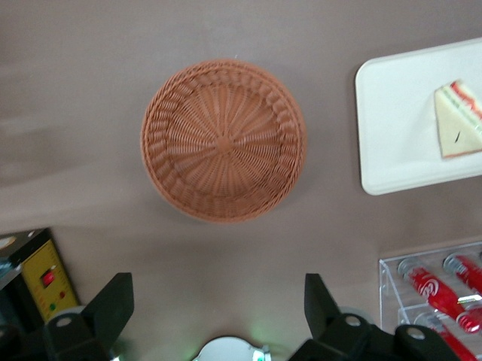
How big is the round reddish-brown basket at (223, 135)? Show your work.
Real span ≈ 28.9 cm
Edges: (141, 141), (306, 141)
Apparent span = 306 − 141 = 165 px
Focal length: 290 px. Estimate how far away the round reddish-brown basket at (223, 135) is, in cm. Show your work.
Depth = focal length × real span / apparent span = 290 × 28.9 / 165 = 50.8 cm
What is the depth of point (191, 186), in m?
0.582
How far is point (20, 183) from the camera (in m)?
0.577
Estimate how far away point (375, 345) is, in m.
0.098
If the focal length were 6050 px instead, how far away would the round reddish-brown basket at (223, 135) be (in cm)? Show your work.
Depth = focal length × real span / apparent span = 6050 × 28.9 / 165 = 1059.7 cm
